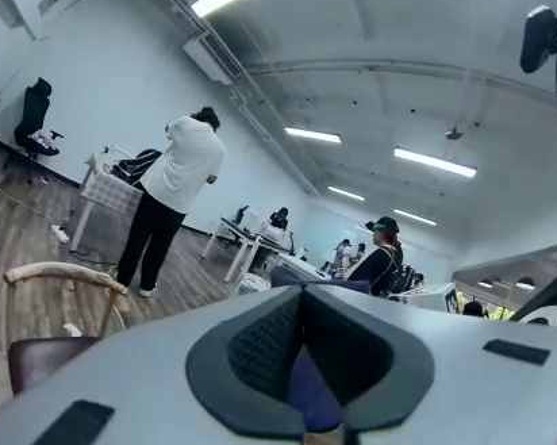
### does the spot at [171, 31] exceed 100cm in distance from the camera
Yep.

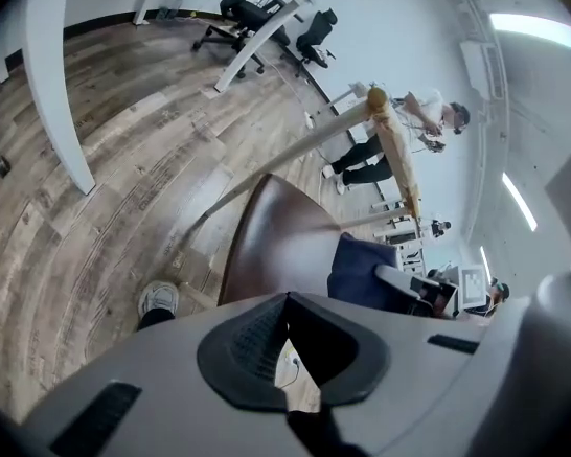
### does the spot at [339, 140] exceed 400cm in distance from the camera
Nope.

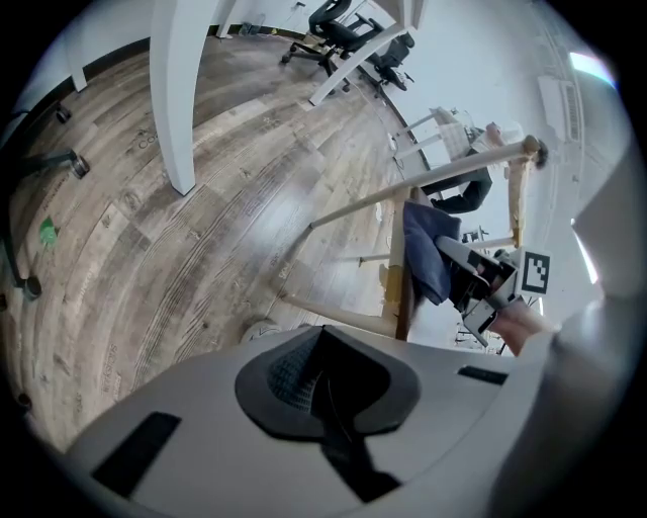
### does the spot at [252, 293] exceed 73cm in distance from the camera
Nope.

